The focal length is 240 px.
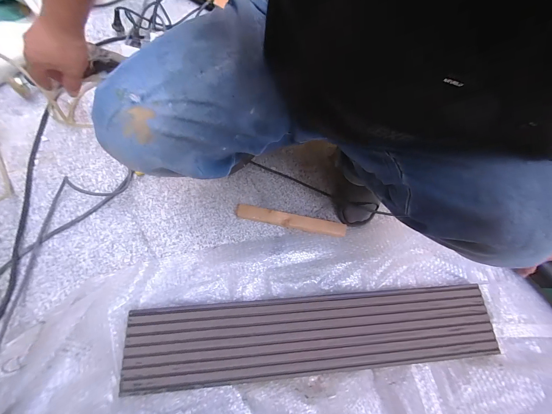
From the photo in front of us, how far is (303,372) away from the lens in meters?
0.492

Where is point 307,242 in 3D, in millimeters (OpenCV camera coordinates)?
(79, 88, 609)

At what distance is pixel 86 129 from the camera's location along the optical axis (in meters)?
0.671

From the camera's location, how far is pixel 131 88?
253 mm

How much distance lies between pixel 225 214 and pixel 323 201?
10.39 inches

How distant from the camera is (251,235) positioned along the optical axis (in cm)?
60.9

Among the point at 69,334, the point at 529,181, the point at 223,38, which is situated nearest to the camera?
the point at 529,181

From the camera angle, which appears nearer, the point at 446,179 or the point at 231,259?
the point at 446,179

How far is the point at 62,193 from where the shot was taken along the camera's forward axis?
23.80 inches

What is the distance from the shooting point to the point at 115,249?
0.573 meters

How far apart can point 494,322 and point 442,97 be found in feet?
1.863

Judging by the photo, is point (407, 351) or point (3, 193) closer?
point (407, 351)

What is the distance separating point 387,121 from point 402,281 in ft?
1.324

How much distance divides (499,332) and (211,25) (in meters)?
0.848

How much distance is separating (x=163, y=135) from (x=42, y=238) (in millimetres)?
537

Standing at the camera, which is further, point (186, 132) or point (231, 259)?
point (231, 259)

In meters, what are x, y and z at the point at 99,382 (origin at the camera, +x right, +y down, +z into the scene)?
(-0.343, 0.341, 0.471)

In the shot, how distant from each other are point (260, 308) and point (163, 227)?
30.8 centimetres

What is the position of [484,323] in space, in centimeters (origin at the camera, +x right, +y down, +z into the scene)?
(48.4, 27.1, 56.1)

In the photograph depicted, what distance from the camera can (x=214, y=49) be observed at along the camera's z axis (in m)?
0.291

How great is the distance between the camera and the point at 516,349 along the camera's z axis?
0.572 metres

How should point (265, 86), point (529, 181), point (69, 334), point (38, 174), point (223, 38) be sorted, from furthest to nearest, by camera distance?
1. point (38, 174)
2. point (69, 334)
3. point (265, 86)
4. point (223, 38)
5. point (529, 181)

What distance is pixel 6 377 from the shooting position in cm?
42.4
